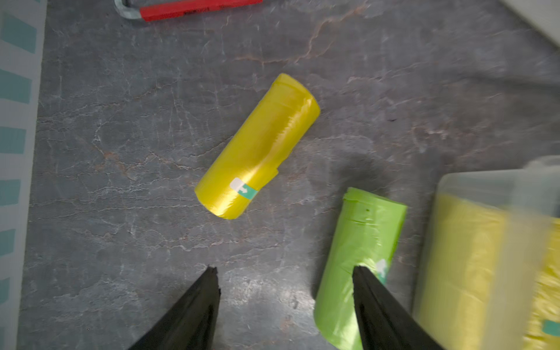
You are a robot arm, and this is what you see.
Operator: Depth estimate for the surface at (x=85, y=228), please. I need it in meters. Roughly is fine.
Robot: About 0.22 m.
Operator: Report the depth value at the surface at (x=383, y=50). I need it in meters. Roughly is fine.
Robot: The camera is 0.20 m from the surface at (x=383, y=50).
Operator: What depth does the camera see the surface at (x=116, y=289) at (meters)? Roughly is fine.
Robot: 0.22 m from the camera.
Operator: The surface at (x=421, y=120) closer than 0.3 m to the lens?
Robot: Yes.
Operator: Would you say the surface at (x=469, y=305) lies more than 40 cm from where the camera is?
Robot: No.
